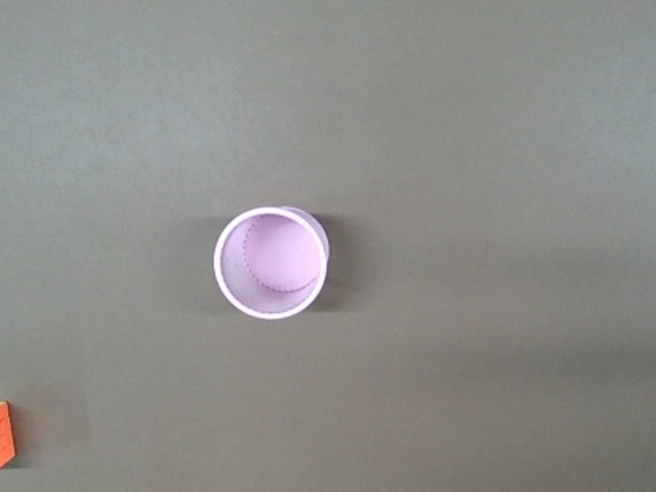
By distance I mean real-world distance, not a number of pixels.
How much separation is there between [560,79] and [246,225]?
1.016 ft

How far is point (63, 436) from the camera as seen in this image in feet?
2.055

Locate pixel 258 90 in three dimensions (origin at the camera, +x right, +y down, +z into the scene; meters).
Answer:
(-0.063, -0.140, 0.583)

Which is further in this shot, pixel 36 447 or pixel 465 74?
pixel 36 447

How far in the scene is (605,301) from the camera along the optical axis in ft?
1.912

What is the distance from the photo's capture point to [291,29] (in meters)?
0.576

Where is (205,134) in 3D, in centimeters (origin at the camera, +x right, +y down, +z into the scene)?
(-11.3, -10.2, 58.9)

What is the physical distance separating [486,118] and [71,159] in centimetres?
38.6

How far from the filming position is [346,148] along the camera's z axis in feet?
1.913

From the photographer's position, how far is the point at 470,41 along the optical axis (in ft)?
1.862

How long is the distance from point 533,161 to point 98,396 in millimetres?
478

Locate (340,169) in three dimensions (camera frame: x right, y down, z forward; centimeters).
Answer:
(1.2, -7.0, 58.5)

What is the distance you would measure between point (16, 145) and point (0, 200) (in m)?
0.054

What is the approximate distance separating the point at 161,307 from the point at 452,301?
281mm

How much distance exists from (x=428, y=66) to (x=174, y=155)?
0.806ft

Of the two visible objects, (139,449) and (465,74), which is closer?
(465,74)

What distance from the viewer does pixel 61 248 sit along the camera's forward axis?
60.8 centimetres

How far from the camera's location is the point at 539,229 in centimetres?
58.0

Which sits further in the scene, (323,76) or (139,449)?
(139,449)

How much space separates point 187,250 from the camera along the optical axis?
60.1cm

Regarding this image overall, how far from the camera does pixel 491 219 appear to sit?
58.2cm
